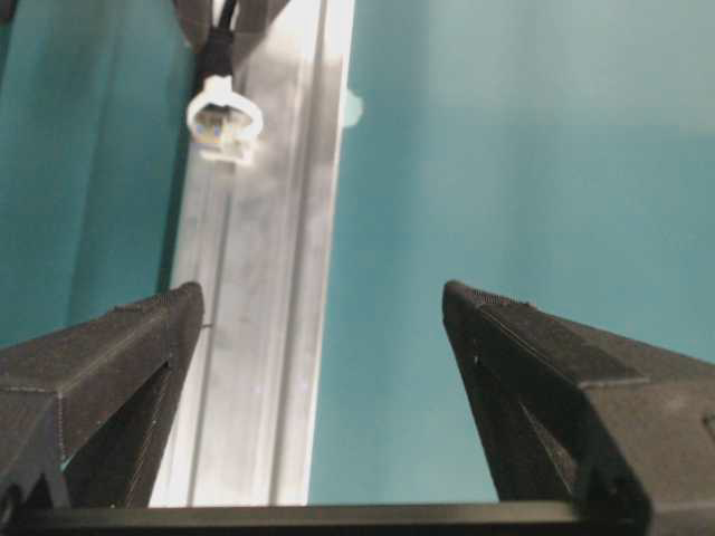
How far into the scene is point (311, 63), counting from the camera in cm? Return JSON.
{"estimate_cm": 29.4}
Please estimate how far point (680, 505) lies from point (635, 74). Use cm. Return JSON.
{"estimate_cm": 31.3}
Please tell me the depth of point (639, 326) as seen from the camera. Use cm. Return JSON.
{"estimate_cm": 31.3}
